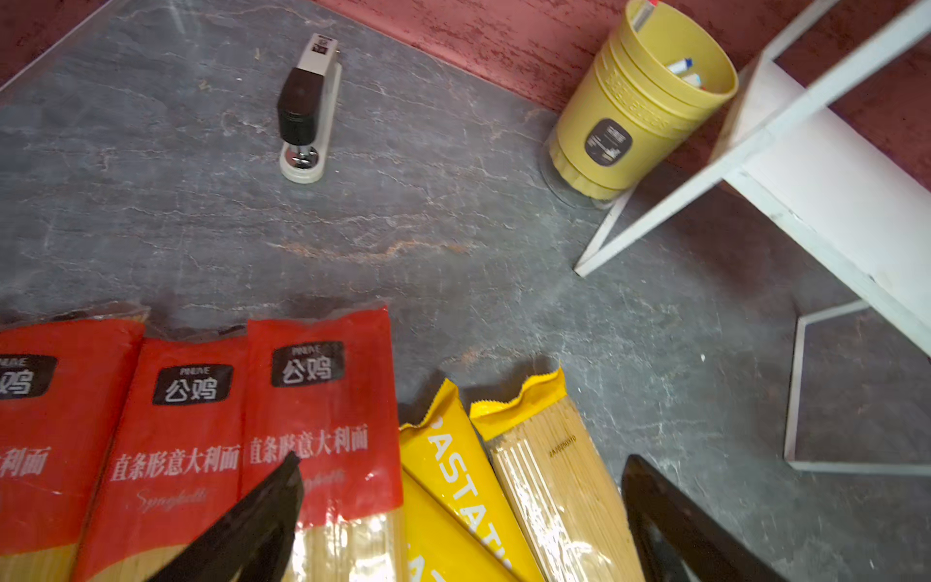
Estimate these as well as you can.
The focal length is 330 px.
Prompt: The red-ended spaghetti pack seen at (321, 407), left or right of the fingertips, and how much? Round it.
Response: Left 7 centimetres.

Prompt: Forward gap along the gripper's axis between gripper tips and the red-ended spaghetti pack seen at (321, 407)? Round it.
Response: Around 7 centimetres.

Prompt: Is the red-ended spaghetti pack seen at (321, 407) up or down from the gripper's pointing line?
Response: Down.

